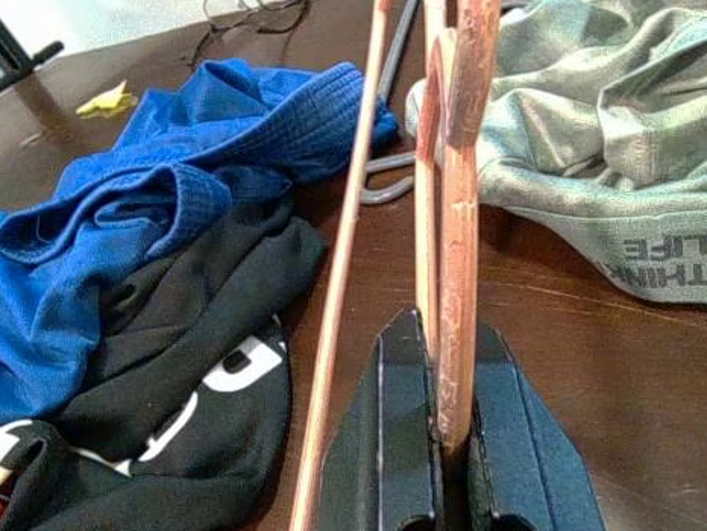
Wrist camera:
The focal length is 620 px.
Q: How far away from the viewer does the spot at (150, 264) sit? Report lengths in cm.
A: 28.0 centimetres
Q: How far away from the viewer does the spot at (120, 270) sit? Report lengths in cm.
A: 27.6 centimetres
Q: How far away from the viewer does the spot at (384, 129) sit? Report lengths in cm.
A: 35.8 centimetres
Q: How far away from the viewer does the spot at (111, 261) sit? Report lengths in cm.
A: 27.5 centimetres
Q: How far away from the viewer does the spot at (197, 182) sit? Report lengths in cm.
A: 28.0 centimetres
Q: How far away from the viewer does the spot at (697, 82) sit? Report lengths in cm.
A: 21.8 centimetres
